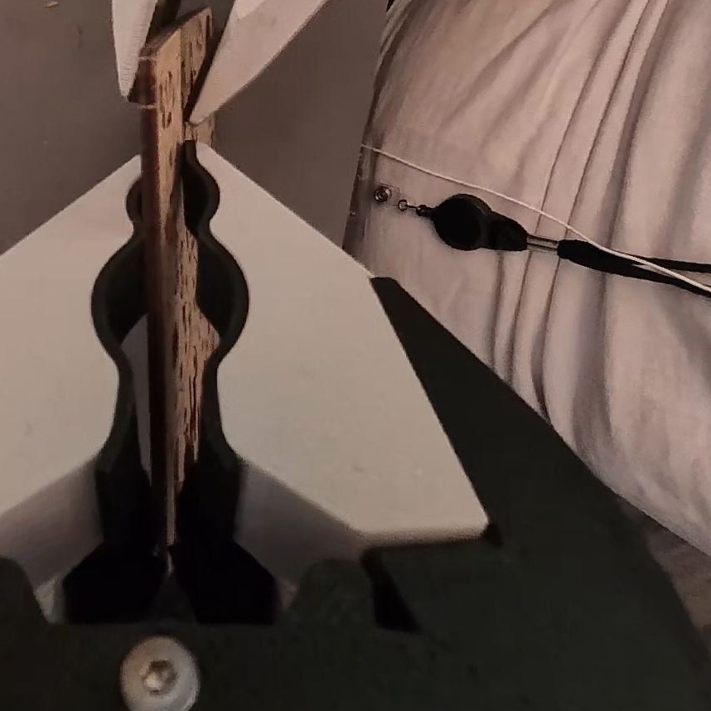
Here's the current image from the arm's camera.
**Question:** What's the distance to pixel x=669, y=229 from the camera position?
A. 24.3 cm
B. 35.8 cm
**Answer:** B.

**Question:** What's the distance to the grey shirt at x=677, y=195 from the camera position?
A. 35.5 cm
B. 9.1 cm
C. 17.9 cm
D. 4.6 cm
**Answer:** A.

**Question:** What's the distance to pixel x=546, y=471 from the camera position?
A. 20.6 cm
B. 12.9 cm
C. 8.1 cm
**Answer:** C.

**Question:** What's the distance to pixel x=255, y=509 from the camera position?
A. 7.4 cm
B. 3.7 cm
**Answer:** A.

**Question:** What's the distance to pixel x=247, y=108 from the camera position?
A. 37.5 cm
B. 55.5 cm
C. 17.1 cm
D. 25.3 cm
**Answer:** D.

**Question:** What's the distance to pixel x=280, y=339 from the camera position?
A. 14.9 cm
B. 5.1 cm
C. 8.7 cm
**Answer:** C.

